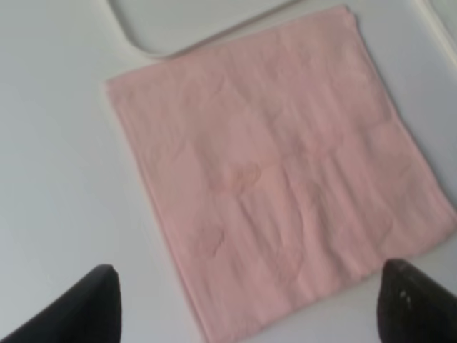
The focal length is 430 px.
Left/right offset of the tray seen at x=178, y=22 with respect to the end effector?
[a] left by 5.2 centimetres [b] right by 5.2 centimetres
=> a
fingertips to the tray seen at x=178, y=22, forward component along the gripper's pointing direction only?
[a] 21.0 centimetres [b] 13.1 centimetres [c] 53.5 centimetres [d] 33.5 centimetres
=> d
